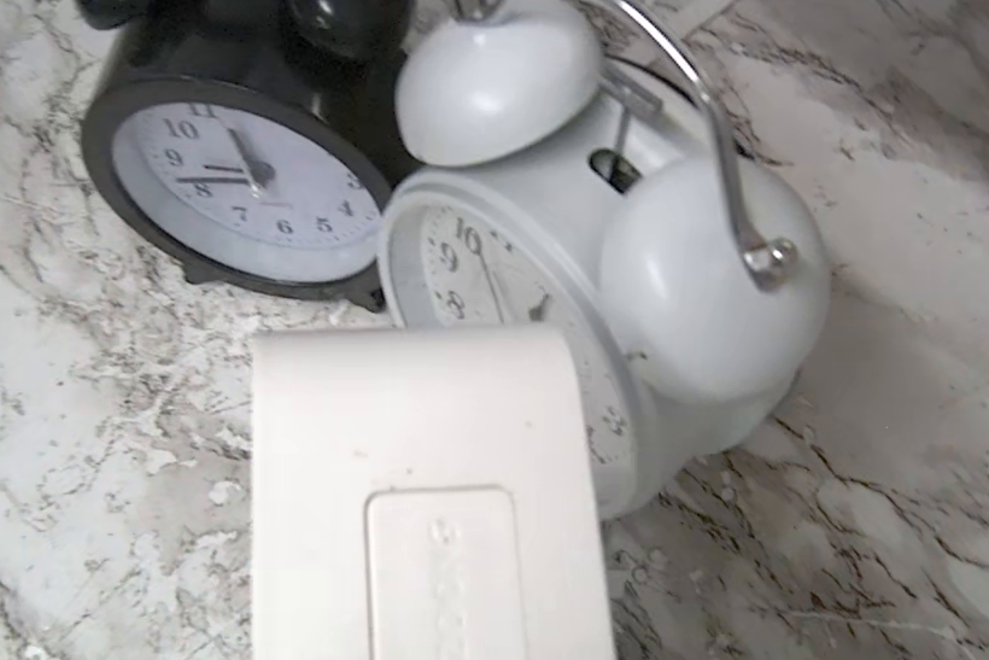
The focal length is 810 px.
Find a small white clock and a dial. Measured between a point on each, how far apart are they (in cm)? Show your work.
Small white clock: pixel (585, 211), depth ≈ 17.9 cm
Dial: pixel (247, 191), depth ≈ 26.9 cm
Difference across the image ≈ 10.1 cm
Depth difference = 26.9 - 17.9 = 9.0 cm
Straight-line distance = √(difference across the image² + depth difference²) = √(10.1² + 9.0²) = 13.5 cm
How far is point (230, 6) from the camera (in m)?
0.223
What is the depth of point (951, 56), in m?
0.352
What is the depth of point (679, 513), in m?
0.272
